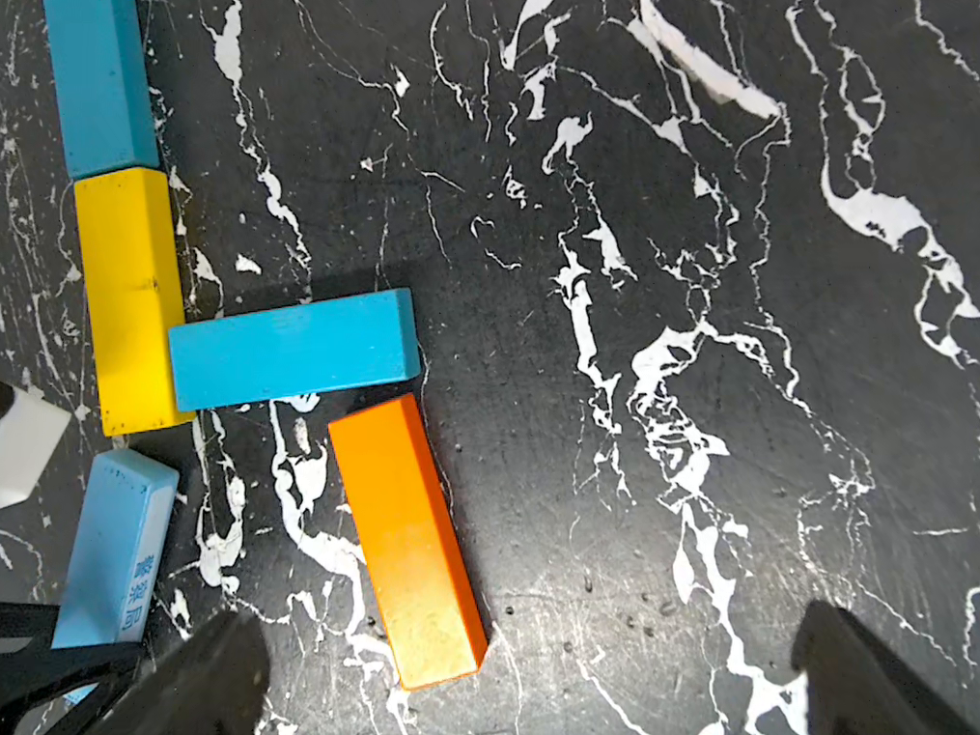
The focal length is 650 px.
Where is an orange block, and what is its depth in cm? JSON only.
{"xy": [382, 450], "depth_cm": 22.3}
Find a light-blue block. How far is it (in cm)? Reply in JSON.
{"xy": [324, 346], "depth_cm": 22.6}
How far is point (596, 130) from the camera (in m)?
0.225
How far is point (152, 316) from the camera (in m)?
0.239
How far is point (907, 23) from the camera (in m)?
0.207
